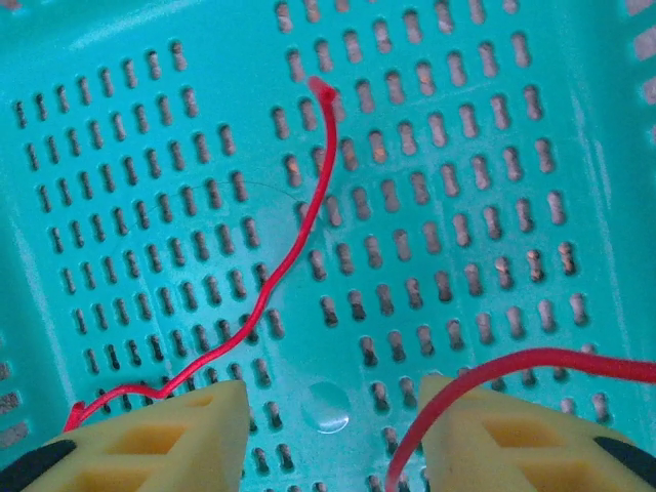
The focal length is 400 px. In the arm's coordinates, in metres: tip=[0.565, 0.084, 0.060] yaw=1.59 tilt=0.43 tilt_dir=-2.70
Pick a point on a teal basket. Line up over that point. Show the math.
Teal basket: at (486, 231)
Spot straight below the gripper: (353, 352)
Offset right in the image ≈ 0.040 m
Offset up in the image ≈ 0.038 m
Image right, in the arm's axes = (cos(yaw), sin(yaw)) = (cos(1.59), sin(1.59)) = (-0.019, 1.000)
Image up, in the arm's axes = (-sin(yaw), cos(yaw)) = (-1.000, -0.019)
Move = offset right × image right + offset up × image up = 0.040 × (-0.019, 1.000) + 0.038 × (-1.000, -0.019) = (-0.039, 0.039) m
Goal = tip + move = (0.565, 0.084) + (-0.039, 0.039) = (0.526, 0.123) m
Distance to move = √((-0.039)² + 0.039²) = 0.055 m
Lined up before the move (within 0.02 m)? 0.055 ≥ 0.02, so no
